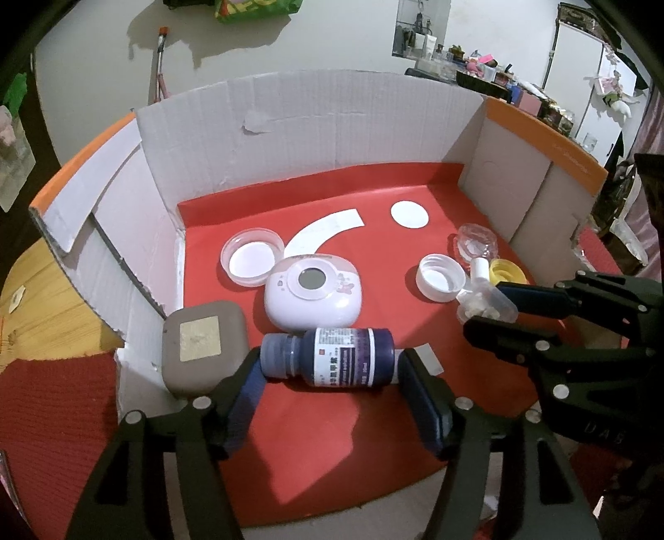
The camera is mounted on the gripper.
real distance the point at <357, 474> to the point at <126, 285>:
14.1 cm
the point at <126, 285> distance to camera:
9.2 cm
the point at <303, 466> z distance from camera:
9.9 cm
